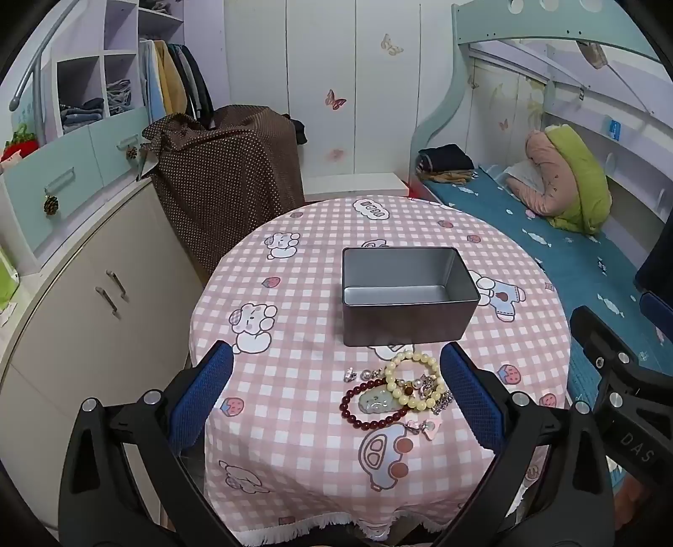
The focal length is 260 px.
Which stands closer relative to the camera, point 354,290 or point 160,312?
point 354,290

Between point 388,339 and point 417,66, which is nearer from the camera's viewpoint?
point 388,339

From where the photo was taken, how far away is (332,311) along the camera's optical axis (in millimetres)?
319

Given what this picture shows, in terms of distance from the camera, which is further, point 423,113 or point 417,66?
point 423,113

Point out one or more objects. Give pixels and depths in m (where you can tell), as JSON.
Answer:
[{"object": "empty grey metal tin", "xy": [406, 290], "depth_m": 0.339}, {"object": "dark red bead bracelet", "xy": [345, 406]}, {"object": "brown dotted cover", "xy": [227, 181], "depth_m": 0.801}, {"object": "pink checked cloth", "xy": [295, 337], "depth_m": 0.290}, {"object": "cream bead bracelet", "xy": [414, 381]}]

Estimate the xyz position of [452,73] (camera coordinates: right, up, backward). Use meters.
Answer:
(0.730, 1.241, -1.149)

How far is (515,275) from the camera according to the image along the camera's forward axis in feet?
1.157

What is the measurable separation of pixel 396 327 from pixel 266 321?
6.20 inches

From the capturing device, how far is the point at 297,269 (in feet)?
1.263

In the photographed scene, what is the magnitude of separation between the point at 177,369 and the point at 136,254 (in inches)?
19.03

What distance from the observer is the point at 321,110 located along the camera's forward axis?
1.317m

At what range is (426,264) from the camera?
0.319 m

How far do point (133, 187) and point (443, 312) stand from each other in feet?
3.243

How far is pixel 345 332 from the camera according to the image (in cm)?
26.5

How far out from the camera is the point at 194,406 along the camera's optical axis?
0.069 meters

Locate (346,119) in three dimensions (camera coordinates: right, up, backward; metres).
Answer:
(0.057, 0.908, -1.364)

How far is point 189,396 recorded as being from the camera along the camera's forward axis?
0.223ft

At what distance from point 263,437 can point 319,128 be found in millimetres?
1562
